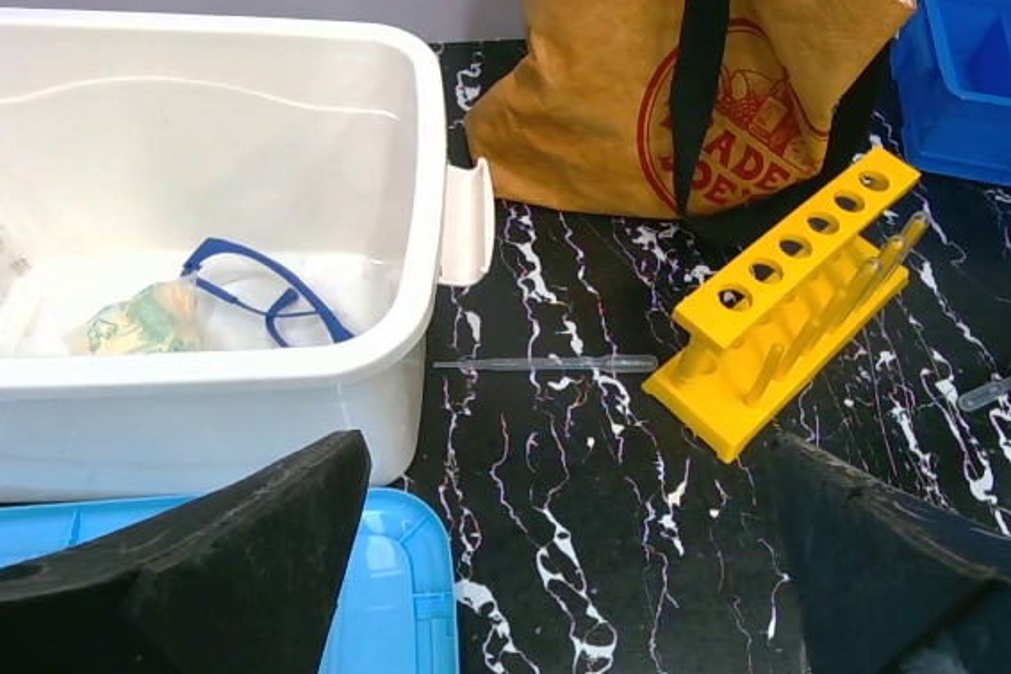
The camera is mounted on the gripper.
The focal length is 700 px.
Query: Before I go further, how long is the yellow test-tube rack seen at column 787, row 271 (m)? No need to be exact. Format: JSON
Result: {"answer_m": 0.24}
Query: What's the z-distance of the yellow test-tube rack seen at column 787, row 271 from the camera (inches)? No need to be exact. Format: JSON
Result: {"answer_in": 17}
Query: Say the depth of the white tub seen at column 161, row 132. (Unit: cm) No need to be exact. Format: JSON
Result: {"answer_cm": 42}
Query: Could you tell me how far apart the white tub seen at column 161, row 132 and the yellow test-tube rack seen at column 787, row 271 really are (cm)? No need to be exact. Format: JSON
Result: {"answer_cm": 39}
